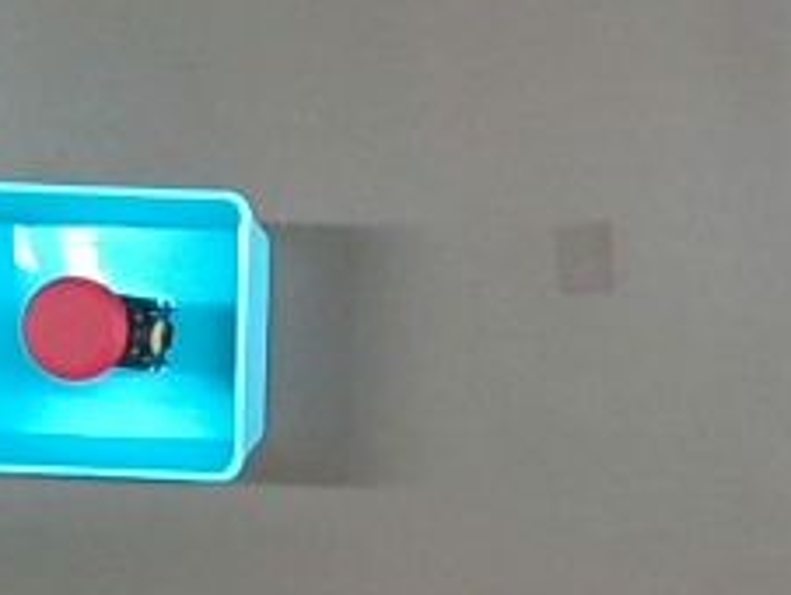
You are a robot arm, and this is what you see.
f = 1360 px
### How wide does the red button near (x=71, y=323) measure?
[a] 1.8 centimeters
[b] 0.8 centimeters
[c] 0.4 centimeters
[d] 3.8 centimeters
[d] 3.8 centimeters

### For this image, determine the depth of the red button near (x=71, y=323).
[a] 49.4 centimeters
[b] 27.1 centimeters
[a] 49.4 centimeters

